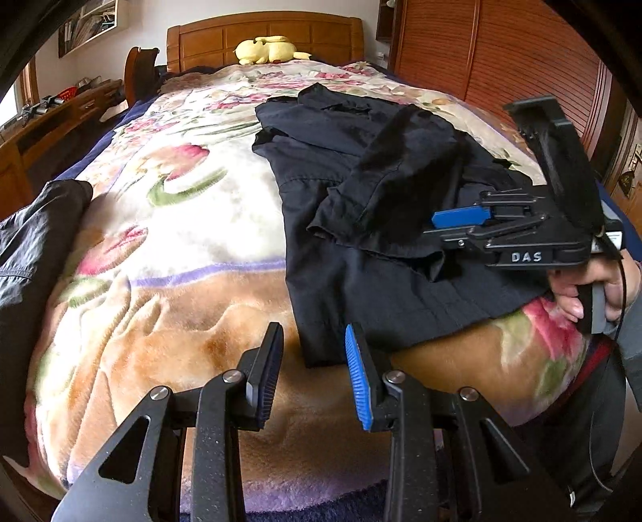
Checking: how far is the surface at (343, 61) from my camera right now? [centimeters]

roughly 136.1 centimeters

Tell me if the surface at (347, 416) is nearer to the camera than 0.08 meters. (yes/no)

no

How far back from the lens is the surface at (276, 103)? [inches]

roughly 15.9 inches

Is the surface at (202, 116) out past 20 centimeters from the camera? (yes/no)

yes

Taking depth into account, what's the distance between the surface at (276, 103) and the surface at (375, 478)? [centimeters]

roughly 54.2 centimeters

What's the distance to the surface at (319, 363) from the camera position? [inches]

roughly 4.8 inches

